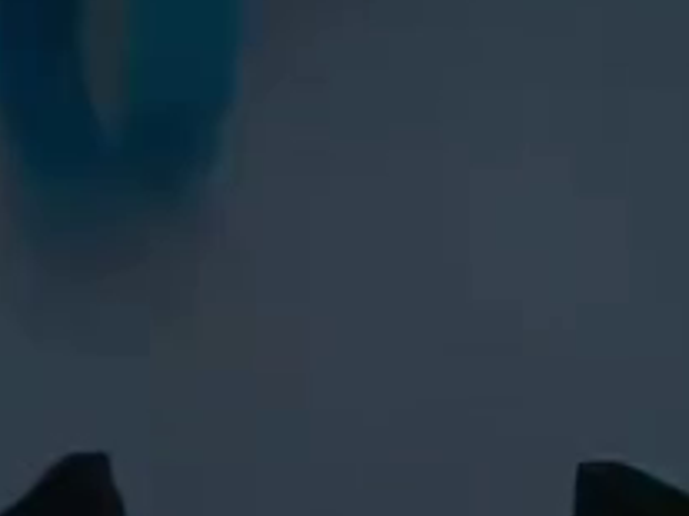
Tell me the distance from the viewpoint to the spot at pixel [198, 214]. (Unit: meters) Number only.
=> 0.183
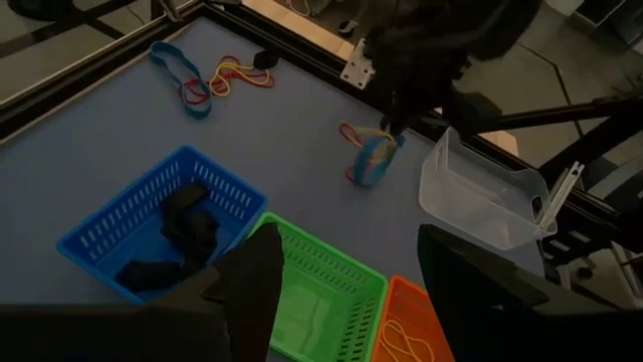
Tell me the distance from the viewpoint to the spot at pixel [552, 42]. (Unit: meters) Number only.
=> 4.394
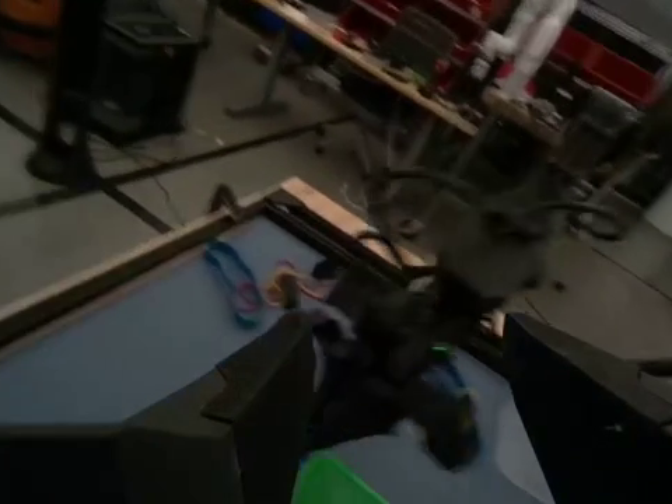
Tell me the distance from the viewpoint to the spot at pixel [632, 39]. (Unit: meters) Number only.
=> 3.362
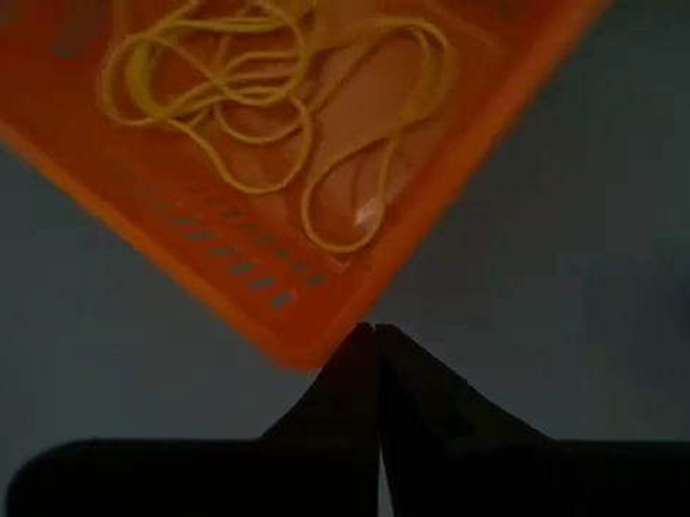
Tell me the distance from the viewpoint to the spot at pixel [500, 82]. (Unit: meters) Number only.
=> 0.139
